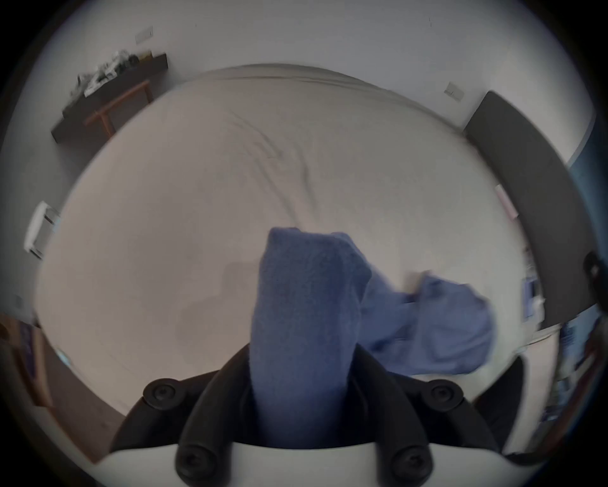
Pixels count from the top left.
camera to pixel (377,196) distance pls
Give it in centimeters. 31.9 centimeters.
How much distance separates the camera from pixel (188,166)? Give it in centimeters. 28.9 centimeters.
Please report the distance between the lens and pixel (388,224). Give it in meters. 0.294 meters.
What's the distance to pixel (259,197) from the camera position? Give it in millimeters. 277 millimeters.
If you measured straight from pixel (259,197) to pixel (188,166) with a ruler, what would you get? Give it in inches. 7.0 inches.
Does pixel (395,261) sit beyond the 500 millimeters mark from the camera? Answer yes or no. No.
